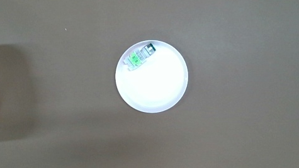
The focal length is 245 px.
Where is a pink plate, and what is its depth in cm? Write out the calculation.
Position in the image: (164, 95)
Opposite edges: (125, 50), (177, 102)
Size in pixels = √((177 - 125)² + (102 - 50)²) = 74 px
Actual size ≈ 18.3 cm
Distance = focal length · actual size / size in pixels = 245 · 18.3 / 74 = 60.6 cm
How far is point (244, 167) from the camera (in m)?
0.65
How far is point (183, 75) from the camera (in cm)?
61.8
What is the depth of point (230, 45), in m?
0.62
